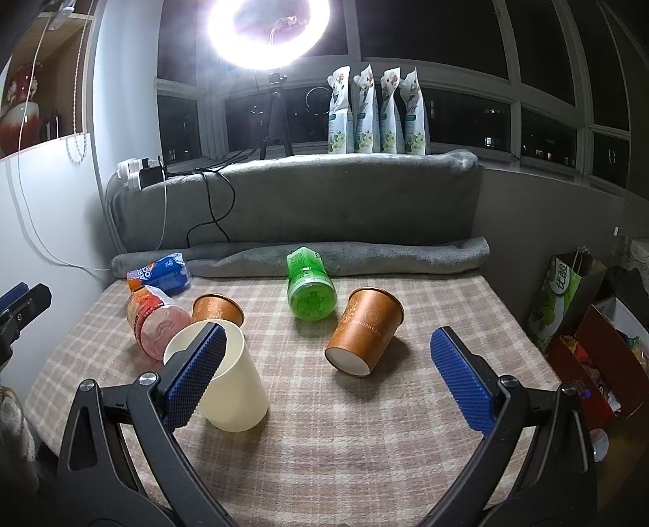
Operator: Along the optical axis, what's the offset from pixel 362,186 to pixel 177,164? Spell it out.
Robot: Forty-five centimetres.
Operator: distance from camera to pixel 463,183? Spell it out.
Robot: Forty centimetres.
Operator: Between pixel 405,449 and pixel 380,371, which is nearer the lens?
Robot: Pixel 405,449.
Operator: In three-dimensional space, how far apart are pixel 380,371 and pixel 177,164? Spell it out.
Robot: One hundred six centimetres.
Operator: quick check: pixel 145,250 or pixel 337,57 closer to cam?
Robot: Pixel 145,250.
